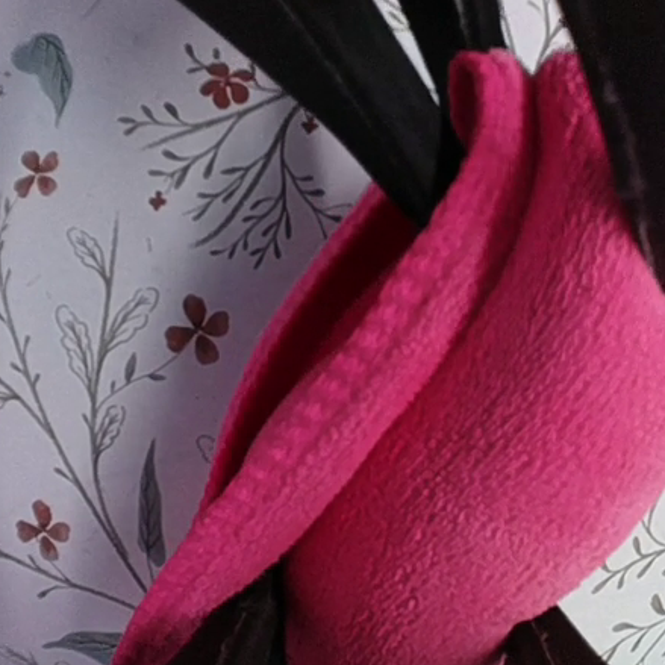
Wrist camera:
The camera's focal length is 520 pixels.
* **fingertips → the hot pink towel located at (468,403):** 5.3 centimeters
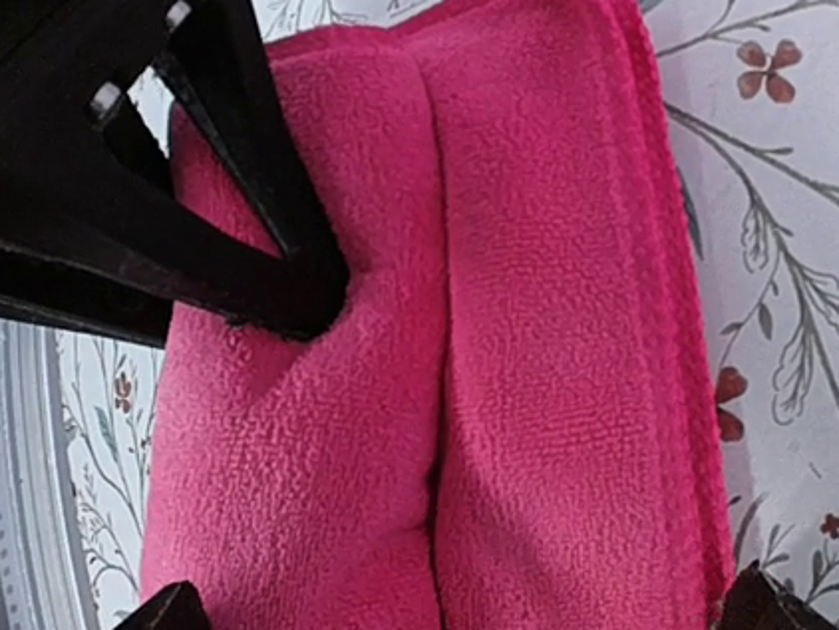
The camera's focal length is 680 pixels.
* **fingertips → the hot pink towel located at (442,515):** 3.1 centimeters
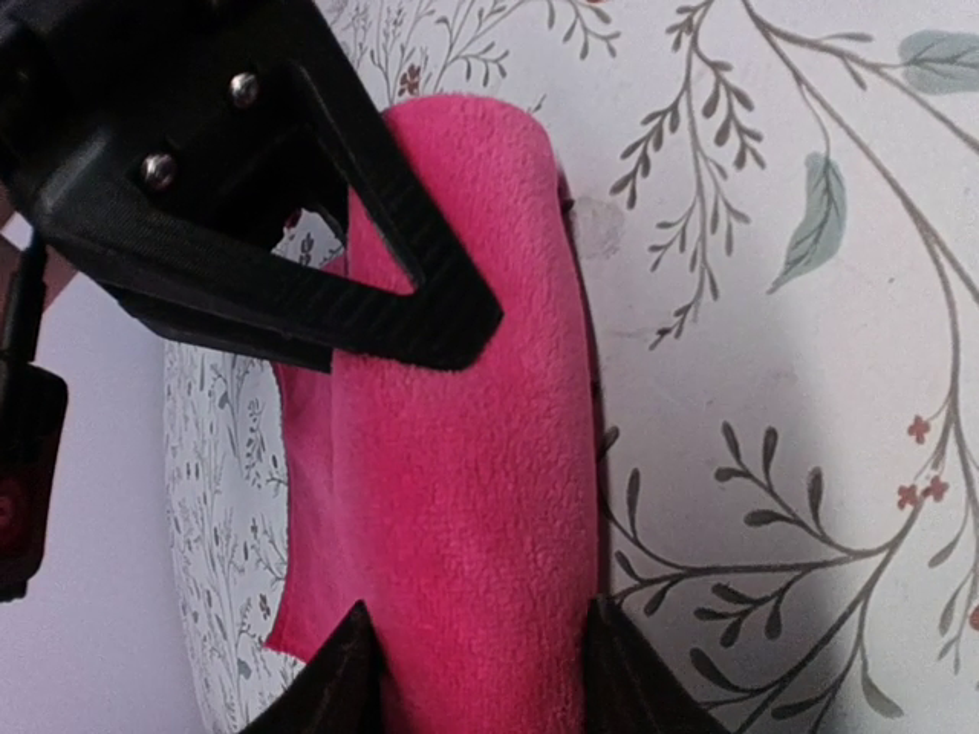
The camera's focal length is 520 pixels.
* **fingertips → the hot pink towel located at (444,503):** 3.1 centimeters
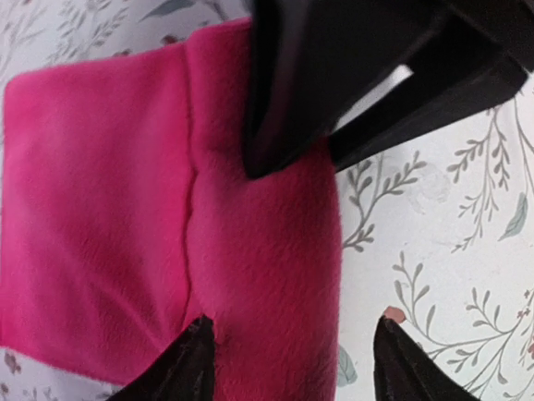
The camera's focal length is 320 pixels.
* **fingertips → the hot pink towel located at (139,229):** 7.3 centimeters
